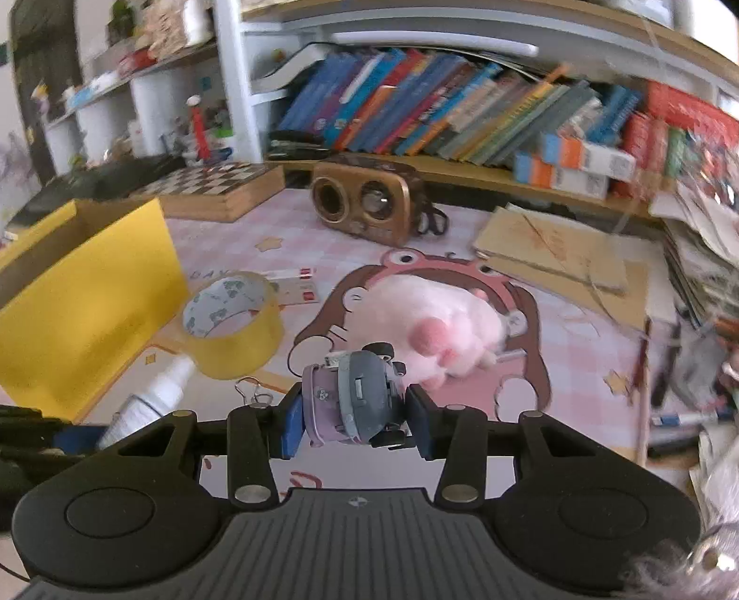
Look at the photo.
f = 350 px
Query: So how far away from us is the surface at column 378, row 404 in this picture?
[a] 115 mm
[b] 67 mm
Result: [a] 115 mm
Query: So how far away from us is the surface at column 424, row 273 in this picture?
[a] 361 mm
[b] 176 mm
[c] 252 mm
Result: [a] 361 mm
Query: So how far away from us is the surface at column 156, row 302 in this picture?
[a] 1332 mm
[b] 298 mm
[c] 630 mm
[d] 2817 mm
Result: [b] 298 mm
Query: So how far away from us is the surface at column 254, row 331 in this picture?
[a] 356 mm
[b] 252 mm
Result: [b] 252 mm
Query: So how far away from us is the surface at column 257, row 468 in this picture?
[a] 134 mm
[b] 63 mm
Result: [b] 63 mm
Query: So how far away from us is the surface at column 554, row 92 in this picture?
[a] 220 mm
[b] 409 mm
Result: [b] 409 mm
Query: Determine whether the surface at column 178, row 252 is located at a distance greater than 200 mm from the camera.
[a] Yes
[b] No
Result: [a] Yes
